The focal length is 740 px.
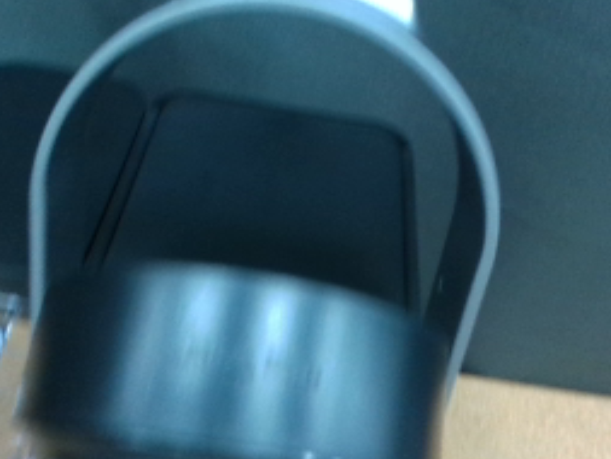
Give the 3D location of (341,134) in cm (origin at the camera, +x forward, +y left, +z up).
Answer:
(32.8, -1.6, 4.3)

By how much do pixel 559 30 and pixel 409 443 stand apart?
0.980 ft

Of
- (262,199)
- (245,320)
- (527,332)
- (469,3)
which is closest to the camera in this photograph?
(245,320)

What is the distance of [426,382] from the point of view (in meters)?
0.167

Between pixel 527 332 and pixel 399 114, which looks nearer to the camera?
pixel 399 114

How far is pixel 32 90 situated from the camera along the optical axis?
319 millimetres

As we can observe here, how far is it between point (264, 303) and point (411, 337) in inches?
1.41

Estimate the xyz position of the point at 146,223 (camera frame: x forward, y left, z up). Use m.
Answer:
(0.274, 0.059, 0.002)

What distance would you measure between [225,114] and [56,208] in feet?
0.441

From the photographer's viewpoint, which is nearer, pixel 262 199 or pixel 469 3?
pixel 262 199

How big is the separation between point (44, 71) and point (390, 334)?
0.236m

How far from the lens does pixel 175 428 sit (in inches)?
5.64

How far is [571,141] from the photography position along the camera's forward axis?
435mm

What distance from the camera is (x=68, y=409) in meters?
0.152

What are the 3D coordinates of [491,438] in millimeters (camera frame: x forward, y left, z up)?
(592, -147, -165)

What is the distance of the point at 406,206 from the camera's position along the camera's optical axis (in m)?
0.299

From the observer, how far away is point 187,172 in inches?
11.66

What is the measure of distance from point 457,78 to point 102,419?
1.122 feet

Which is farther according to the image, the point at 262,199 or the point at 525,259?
the point at 525,259

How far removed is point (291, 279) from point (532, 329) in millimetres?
357

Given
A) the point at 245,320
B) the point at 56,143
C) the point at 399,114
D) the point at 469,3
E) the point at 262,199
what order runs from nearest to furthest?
the point at 245,320 < the point at 56,143 < the point at 262,199 < the point at 469,3 < the point at 399,114

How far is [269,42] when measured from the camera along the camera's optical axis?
42.3 cm

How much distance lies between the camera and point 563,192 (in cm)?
46.2
